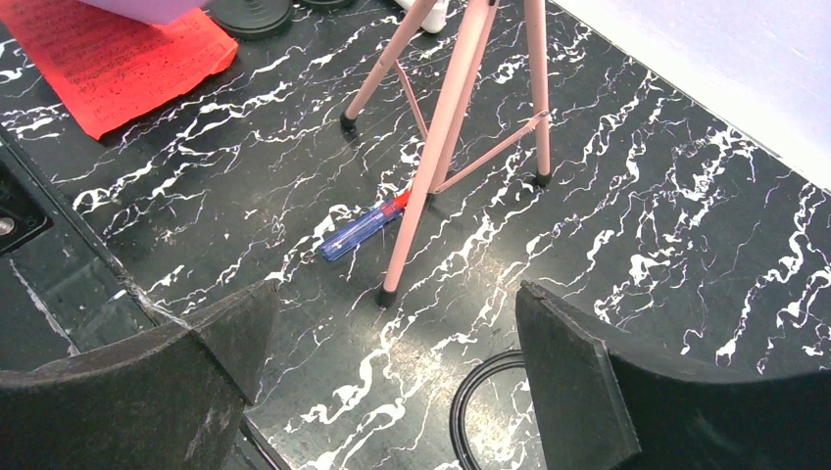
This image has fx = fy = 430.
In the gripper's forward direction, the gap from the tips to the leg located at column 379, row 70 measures 30.0 cm.
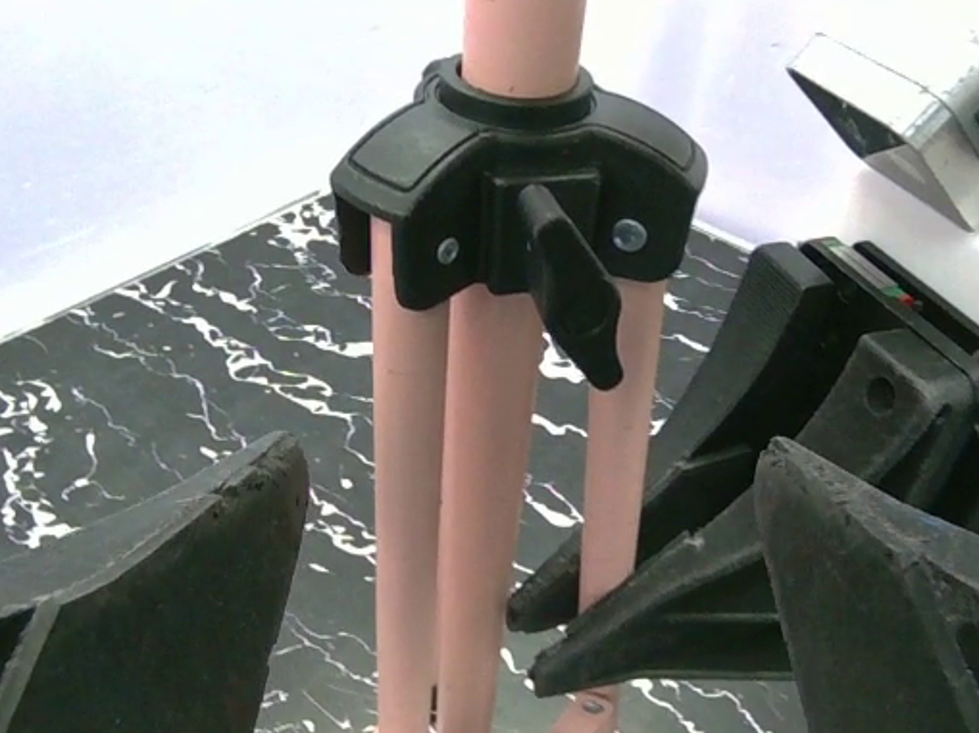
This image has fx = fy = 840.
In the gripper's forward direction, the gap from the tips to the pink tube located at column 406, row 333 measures 1.7 cm.
